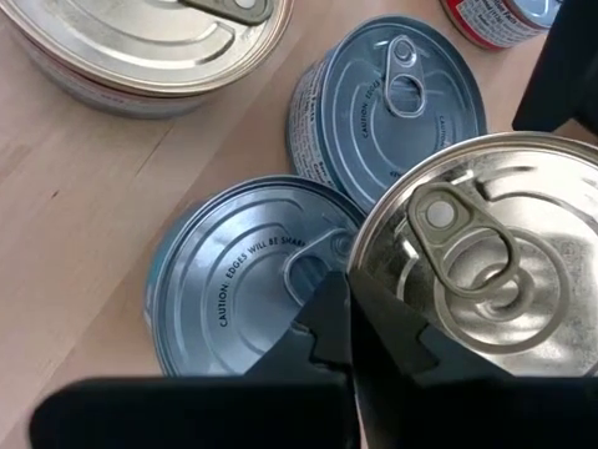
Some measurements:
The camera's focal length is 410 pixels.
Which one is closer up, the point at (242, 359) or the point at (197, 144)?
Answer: point at (242, 359)
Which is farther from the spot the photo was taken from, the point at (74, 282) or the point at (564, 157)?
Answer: point at (74, 282)
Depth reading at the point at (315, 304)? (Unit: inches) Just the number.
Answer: 3.4
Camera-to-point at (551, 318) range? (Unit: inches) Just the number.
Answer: 4.6
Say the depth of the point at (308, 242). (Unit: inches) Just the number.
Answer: 5.5
